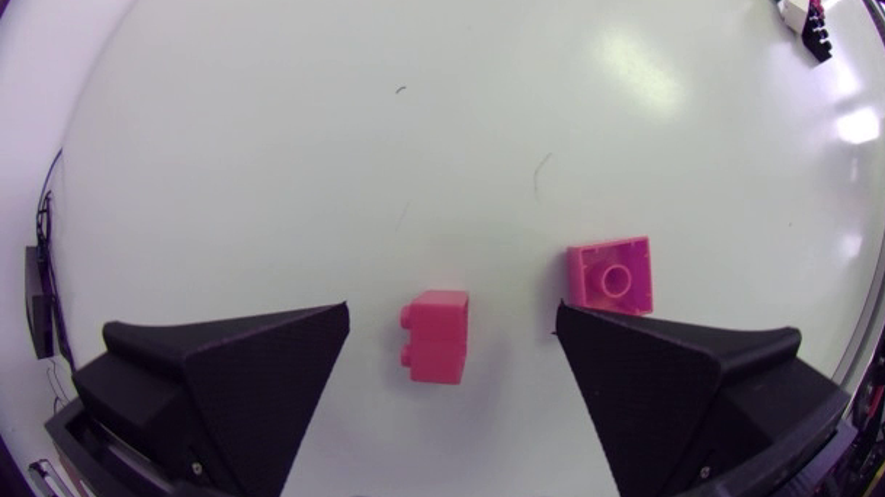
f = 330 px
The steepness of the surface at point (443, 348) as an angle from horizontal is 0 degrees.
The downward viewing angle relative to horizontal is 82 degrees.
